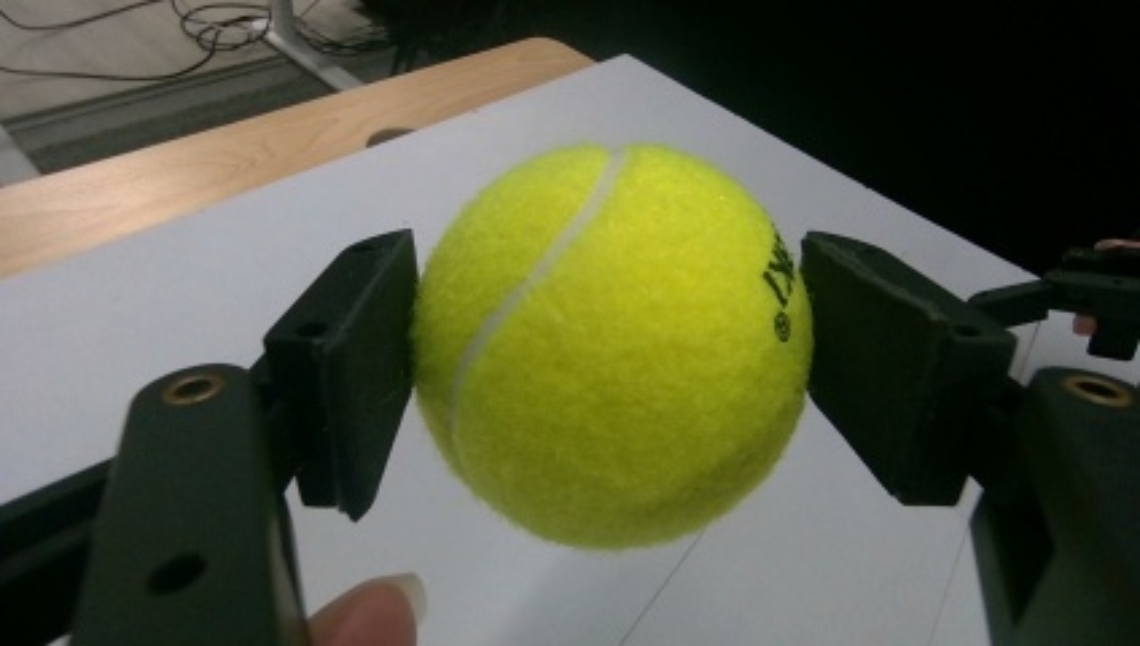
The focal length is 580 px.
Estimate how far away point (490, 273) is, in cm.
8.9
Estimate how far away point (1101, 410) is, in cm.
6.6
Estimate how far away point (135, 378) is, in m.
0.239
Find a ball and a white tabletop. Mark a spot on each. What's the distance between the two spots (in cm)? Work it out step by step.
Ball: at (611, 345), depth ~ 8.2 cm
White tabletop: at (186, 270), depth ~ 28.4 cm
Gap across the image ~ 19.5 cm
Depth gap = 28.4 - 8.2 = 20.2 cm
Straight-line distance = sqrt(gap across the image**2 + depth gap**2) = sqrt(19.5**2 + 20.2**2) = 28.1 cm
